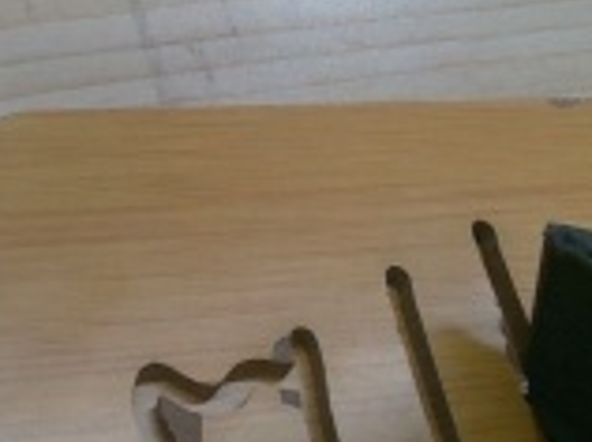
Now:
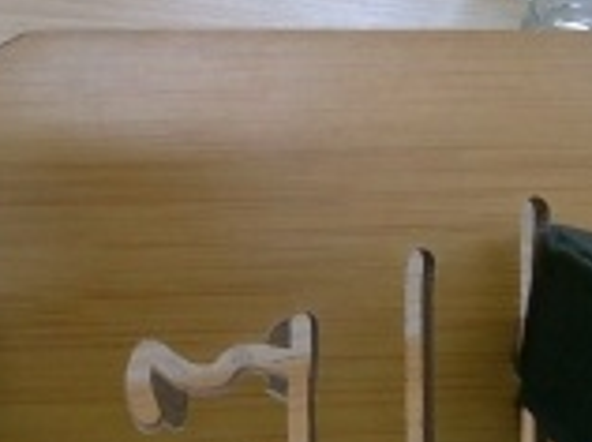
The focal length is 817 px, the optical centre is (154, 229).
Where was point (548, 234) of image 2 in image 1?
on the gripper
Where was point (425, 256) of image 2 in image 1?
moved
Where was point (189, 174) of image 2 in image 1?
moved
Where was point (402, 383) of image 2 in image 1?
moved
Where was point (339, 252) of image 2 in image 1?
moved
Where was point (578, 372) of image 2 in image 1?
on the gripper
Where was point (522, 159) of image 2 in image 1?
moved
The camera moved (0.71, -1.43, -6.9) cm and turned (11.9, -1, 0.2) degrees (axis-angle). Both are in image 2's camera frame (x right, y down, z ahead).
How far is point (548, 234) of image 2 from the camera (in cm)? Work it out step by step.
Same point in image 1: it moves with the camera, so can't triangulate
Estimated depth ≈ 8.6 cm
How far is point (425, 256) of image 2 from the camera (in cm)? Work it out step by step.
Same point in image 1: it moved, so can't triangulate
Estimated depth ≈ 9.1 cm
